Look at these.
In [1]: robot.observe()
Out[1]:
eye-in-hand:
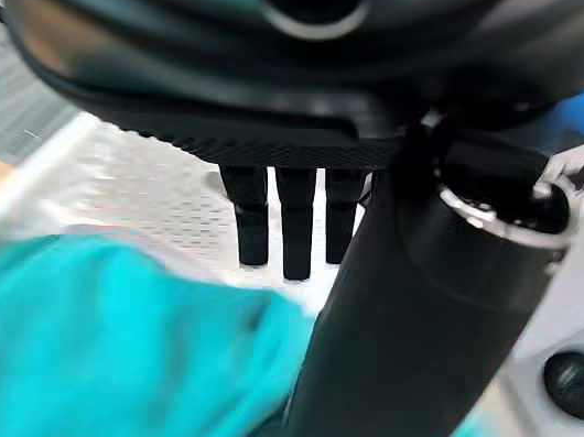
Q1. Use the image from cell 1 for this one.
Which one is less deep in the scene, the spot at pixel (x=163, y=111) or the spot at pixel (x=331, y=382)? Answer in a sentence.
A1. Pretty sure it's the spot at pixel (x=163, y=111).

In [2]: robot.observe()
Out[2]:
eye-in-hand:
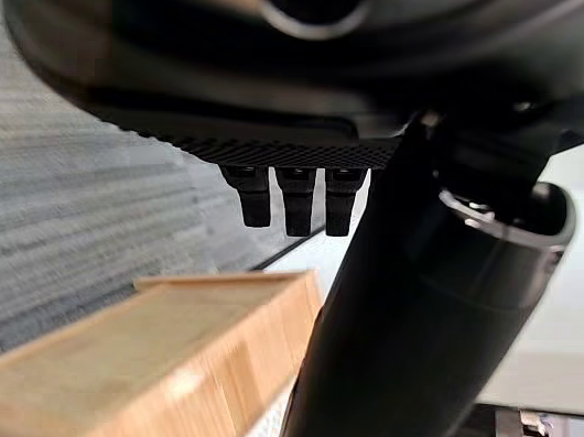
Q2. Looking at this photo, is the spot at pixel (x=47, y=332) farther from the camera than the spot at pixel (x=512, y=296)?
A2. Yes

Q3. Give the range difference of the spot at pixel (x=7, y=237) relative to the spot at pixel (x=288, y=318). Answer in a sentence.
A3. The gap is 10.2 cm.

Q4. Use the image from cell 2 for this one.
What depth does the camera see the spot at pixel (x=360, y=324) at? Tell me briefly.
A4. Maybe 7.0 cm.

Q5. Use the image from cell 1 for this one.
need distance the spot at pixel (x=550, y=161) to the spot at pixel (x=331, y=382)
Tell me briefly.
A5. roughly 7.2 cm

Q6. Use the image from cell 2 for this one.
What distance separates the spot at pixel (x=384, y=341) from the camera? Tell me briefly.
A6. Looks like 6.7 cm.

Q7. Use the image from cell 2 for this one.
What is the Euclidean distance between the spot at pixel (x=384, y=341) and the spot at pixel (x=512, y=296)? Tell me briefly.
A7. Roughly 2.6 cm in a straight line.

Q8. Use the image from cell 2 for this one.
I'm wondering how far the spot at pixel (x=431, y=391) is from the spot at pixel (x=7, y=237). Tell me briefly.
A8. Best guess: 69.9 cm.

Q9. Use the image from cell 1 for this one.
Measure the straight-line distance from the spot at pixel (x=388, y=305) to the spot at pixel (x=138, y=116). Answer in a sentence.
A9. It comes to 6.1 cm.

